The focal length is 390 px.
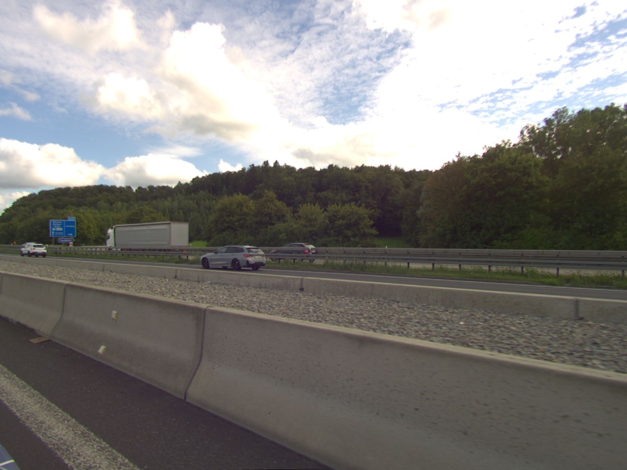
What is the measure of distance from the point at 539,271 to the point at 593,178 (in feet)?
54.4

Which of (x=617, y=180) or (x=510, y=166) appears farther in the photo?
(x=510, y=166)

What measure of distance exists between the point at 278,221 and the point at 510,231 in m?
28.5

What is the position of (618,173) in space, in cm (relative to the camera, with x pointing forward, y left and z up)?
(3010, -2204, 432)

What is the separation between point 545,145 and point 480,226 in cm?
1835

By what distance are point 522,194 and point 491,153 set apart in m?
5.12

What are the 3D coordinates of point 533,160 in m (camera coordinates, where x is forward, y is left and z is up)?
(34.00, -18.21, 6.04)

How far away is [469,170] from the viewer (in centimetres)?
3550

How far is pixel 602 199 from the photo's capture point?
30405 millimetres

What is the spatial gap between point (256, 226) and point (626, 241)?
3809 cm

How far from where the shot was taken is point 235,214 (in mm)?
58445

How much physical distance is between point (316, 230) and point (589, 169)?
26.2 metres

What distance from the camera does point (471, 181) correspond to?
34226mm

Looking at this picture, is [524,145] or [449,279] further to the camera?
[524,145]

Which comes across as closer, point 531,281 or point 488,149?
point 531,281

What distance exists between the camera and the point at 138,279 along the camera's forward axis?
8.03m

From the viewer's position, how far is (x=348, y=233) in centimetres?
4438

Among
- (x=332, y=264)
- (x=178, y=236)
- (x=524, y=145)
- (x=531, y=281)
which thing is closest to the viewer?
(x=531, y=281)

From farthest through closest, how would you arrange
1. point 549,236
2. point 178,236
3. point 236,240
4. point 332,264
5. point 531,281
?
point 236,240, point 178,236, point 549,236, point 332,264, point 531,281

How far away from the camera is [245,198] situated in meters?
59.9

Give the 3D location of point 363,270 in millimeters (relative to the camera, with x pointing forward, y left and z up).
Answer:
(22199, -2738, -1925)

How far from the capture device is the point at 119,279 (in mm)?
8026

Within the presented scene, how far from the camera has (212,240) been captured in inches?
2401
